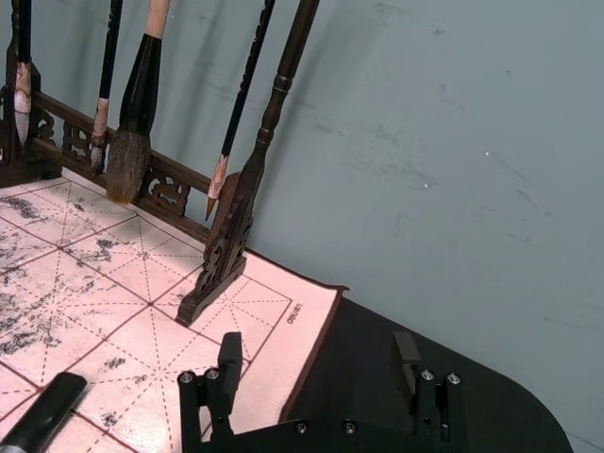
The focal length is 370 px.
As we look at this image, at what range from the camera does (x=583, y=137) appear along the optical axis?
323mm

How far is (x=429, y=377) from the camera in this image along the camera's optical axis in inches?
5.62

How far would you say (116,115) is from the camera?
1.451 feet

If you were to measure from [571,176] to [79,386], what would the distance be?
41.9 cm

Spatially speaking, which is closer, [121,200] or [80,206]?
[121,200]

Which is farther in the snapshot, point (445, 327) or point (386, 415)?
point (445, 327)

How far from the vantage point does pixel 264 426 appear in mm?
253

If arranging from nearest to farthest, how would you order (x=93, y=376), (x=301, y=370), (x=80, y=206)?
1. (x=93, y=376)
2. (x=301, y=370)
3. (x=80, y=206)

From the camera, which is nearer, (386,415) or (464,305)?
(386,415)

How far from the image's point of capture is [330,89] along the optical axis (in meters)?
0.37

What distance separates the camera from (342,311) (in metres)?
0.39

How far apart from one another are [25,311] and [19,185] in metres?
0.19

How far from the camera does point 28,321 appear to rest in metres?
0.26

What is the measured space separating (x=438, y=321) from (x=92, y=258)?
359 millimetres

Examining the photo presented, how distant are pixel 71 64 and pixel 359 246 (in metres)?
0.40

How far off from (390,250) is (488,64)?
19.9 cm

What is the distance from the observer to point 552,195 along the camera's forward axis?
0.34m

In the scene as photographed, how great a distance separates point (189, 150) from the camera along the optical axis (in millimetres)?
430

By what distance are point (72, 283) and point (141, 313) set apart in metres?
0.06

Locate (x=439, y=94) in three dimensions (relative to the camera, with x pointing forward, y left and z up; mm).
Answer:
(343, -129, 123)

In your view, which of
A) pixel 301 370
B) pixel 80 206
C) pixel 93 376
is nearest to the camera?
pixel 93 376

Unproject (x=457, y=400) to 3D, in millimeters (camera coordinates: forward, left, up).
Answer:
(133, -57, -63)

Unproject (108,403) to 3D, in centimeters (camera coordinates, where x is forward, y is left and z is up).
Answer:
(23.0, 12.0, -11.1)
